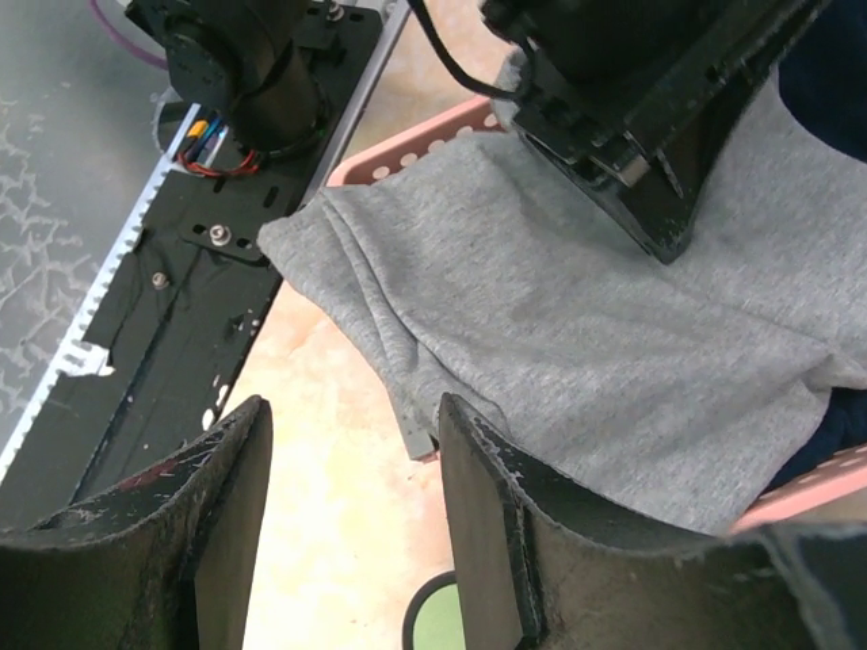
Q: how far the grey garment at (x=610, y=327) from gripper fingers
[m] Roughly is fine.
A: Roughly 0.13 m.
